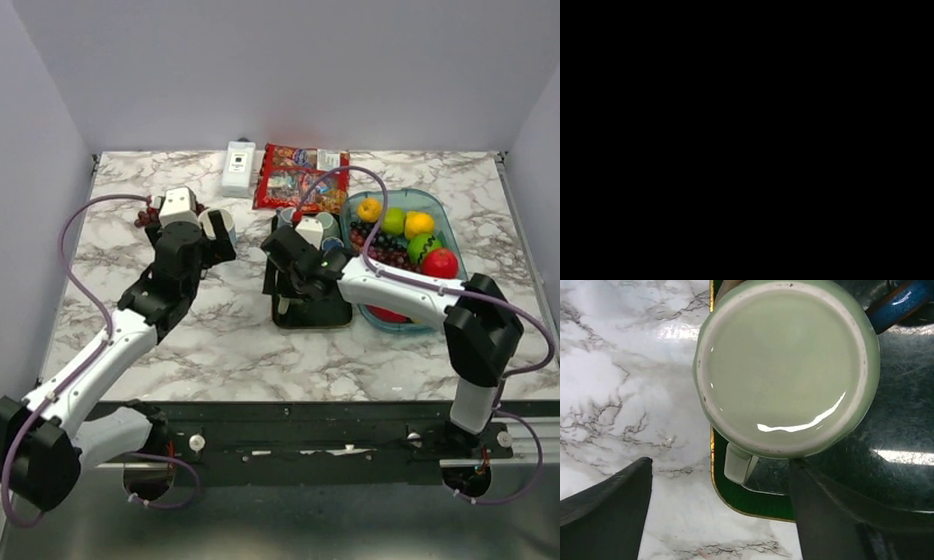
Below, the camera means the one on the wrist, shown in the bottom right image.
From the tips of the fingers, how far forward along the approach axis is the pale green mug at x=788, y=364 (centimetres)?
1.5
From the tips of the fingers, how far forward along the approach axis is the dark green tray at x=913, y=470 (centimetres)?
2.5
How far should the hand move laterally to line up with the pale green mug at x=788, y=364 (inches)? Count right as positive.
+1.1
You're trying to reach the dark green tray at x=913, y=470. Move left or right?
right
